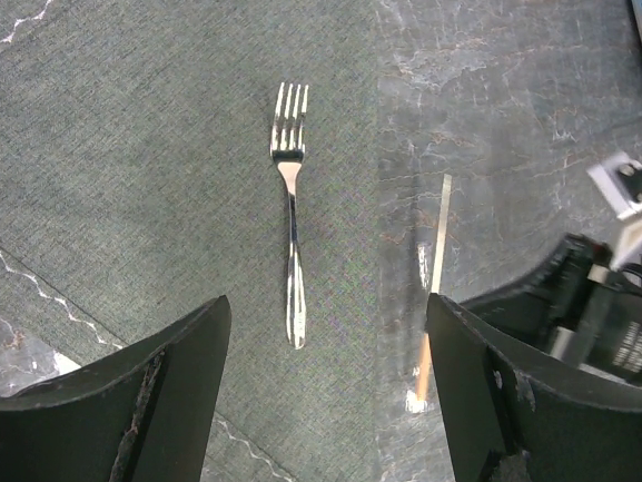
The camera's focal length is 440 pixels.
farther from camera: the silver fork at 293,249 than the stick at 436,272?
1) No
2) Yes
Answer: 1
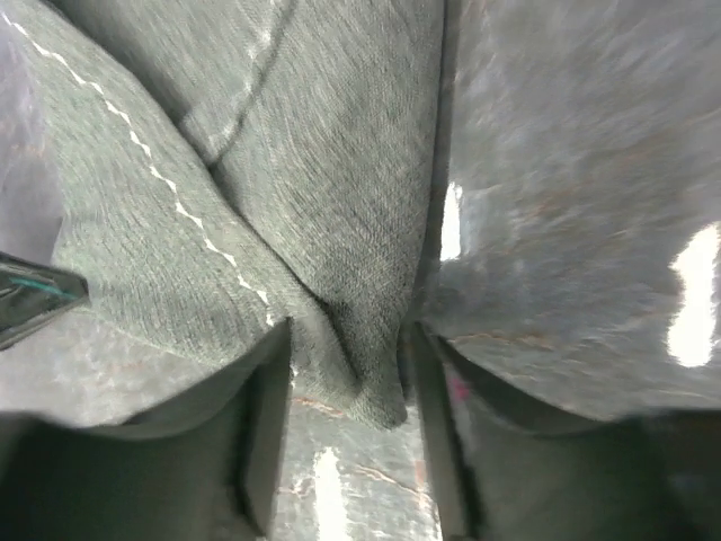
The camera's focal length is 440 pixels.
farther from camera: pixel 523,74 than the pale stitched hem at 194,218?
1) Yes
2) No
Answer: 2
